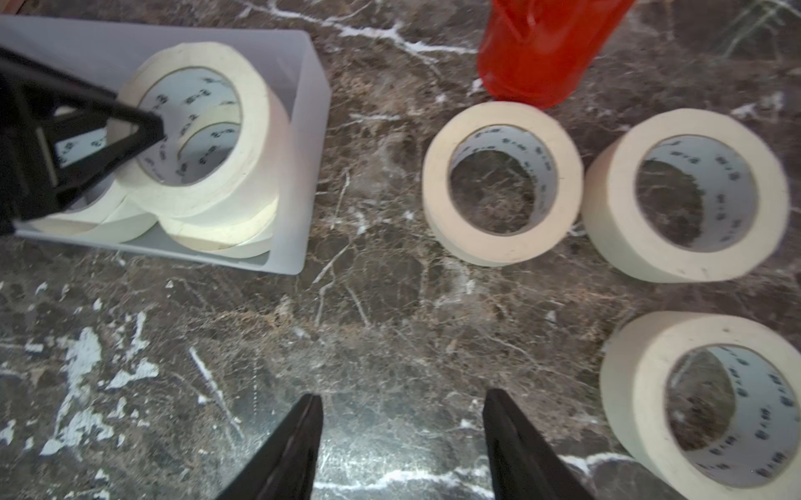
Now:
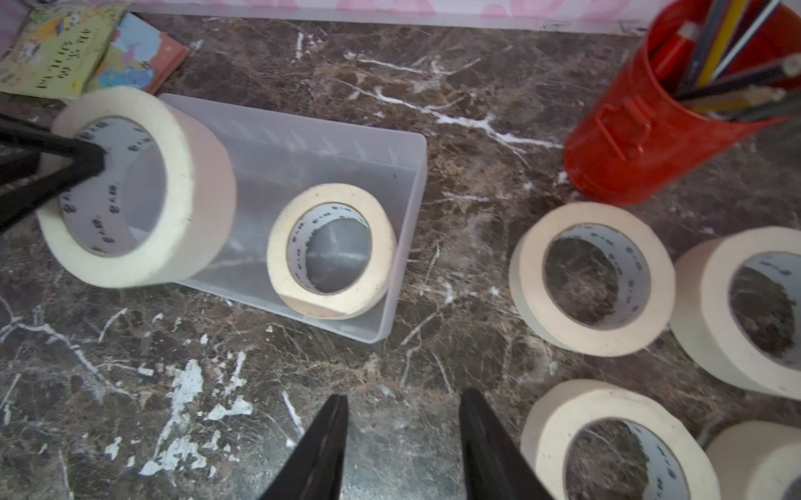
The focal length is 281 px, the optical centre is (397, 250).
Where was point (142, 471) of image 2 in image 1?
[42, 451]
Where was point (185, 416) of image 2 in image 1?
[85, 388]
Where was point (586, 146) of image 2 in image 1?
[491, 39]
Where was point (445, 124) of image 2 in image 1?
[349, 37]
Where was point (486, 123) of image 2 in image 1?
[394, 32]
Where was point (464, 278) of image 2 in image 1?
[376, 205]
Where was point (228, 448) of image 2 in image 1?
[136, 413]
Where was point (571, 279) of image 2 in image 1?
[487, 194]
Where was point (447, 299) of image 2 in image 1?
[360, 229]
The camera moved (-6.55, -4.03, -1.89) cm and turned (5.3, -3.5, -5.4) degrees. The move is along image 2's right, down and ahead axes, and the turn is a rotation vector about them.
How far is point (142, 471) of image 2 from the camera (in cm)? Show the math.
Same point in image 1: (42, 451)
Lens distortion: small, but non-square pixels can throw off triangulation
Estimated depth: about 26.9 cm
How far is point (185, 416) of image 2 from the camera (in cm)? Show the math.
Same point in image 1: (85, 388)
Lens distortion: small, but non-square pixels can throw off triangulation
Estimated depth: about 27.5 cm
